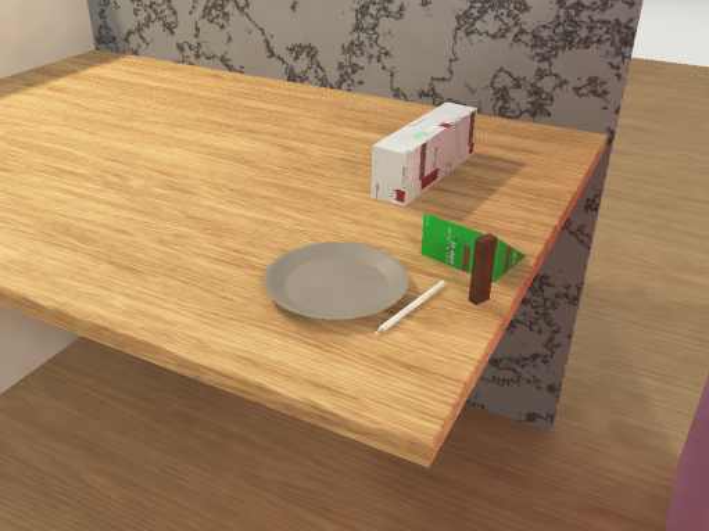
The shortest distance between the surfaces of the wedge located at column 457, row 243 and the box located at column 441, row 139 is 10.4 cm.
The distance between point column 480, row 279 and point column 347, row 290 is 16.5 cm.
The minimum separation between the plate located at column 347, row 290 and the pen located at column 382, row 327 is 1.1 cm.
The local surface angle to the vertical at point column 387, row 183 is 0°.
